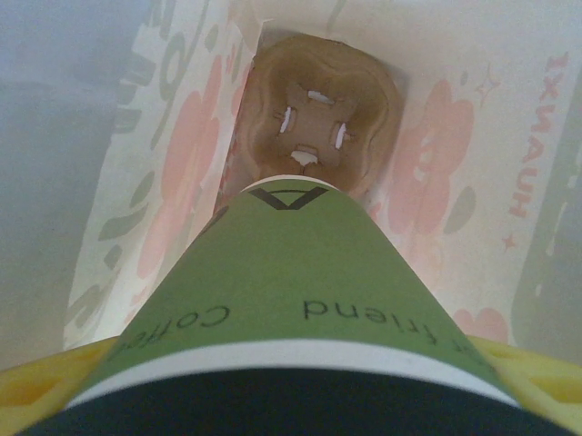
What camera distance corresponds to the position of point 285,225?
85 mm

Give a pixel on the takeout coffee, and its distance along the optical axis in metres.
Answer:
(291,291), 0.062 metres

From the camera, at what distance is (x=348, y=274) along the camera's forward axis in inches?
2.66

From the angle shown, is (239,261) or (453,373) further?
(239,261)

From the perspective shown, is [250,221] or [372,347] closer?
[372,347]

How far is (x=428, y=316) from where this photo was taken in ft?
0.210

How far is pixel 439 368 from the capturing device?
0.052 meters

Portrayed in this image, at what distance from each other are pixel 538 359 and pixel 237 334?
0.058 m

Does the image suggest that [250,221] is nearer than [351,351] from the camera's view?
No

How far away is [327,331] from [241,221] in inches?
1.85

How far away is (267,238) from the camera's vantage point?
0.080 meters

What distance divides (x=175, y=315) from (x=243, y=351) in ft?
0.055

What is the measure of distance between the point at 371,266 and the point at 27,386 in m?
0.065

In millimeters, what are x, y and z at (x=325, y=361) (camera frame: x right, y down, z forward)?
(5, 19, 48)

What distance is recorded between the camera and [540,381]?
6.1 centimetres

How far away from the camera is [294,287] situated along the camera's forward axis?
62 mm

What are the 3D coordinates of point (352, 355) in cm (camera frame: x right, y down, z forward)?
(0.9, 1.9, 5.1)

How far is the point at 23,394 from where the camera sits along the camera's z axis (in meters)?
0.059

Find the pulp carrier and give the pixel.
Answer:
(320, 118)
